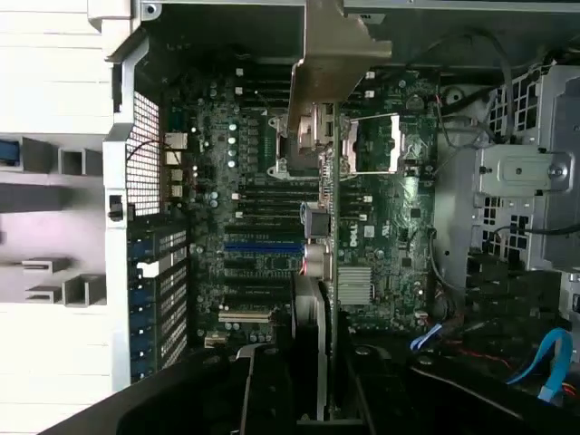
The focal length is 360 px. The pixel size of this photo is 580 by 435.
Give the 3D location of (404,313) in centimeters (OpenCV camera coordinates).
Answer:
(13.7, 10.8, 42.1)

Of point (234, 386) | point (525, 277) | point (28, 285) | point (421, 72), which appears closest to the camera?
point (234, 386)

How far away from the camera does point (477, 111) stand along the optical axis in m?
0.420

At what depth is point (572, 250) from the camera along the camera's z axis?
336mm

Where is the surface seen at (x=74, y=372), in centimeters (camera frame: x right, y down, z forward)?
(-27.2, 19.0, 44.7)

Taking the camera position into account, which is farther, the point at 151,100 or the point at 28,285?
the point at 28,285

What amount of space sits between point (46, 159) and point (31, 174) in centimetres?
3.1

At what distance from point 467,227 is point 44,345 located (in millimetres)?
545

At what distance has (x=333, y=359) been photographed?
116mm

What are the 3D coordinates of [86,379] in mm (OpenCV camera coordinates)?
(-257, 199, 447)

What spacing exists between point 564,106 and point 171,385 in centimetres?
40.0

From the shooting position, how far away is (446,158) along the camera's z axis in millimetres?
412

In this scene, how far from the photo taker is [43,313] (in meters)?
0.444

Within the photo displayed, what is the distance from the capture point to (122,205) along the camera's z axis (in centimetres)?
26.5

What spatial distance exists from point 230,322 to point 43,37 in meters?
0.404

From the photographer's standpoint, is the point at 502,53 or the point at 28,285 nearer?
the point at 502,53

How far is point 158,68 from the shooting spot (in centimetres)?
31.5

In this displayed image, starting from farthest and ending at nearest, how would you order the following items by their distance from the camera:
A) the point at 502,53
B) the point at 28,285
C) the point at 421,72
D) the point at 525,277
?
the point at 28,285 → the point at 421,72 → the point at 525,277 → the point at 502,53

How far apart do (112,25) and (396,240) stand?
34.1 cm

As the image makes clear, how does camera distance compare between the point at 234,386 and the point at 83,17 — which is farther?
the point at 83,17

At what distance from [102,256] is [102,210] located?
5.5cm

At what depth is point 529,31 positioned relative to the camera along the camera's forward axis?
30.3 cm

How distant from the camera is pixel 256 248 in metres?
0.413
